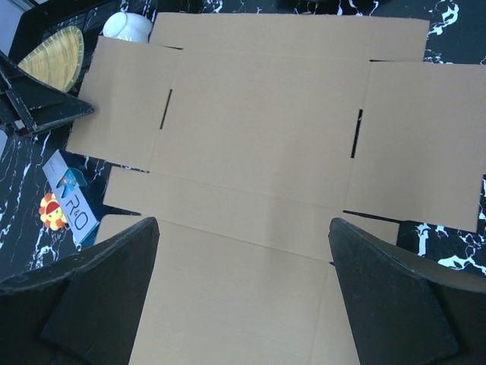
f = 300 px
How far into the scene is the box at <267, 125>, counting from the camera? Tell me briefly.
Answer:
Roughly 15.1 in from the viewpoint.
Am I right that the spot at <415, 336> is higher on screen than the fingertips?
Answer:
No.
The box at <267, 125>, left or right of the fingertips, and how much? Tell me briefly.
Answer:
About 1.2 in to the right.
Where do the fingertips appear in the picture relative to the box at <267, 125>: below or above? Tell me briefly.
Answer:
The fingertips appear below the box at <267, 125> in the picture.
